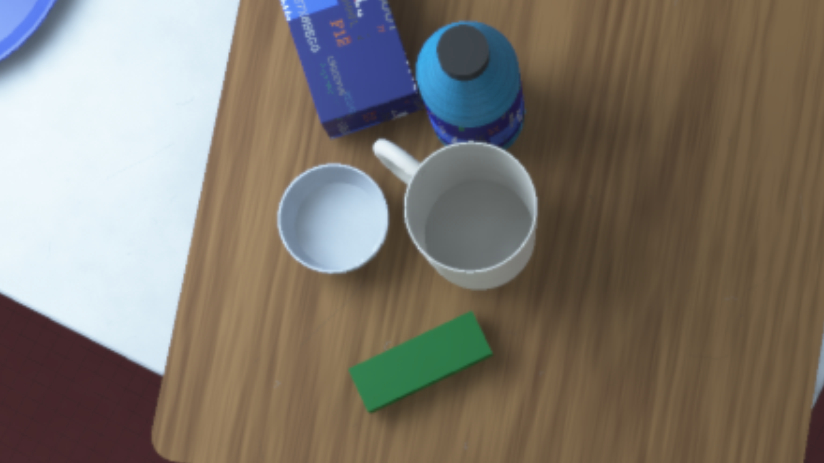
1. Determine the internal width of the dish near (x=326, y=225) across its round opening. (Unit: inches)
2.6
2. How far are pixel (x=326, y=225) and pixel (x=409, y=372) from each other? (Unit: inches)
4.4
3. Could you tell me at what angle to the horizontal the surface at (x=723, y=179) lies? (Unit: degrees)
0
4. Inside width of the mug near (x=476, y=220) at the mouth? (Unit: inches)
3.0
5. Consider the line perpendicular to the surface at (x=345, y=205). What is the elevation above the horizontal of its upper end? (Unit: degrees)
90
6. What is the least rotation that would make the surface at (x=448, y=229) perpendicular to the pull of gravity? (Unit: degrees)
0
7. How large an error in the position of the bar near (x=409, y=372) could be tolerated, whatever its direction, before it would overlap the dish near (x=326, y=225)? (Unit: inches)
2.2
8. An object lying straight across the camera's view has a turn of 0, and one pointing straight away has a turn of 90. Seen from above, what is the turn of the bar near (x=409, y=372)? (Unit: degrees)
25
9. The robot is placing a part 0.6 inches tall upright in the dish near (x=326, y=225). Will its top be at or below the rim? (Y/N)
Y
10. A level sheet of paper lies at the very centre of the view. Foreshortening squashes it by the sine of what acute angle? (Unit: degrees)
78
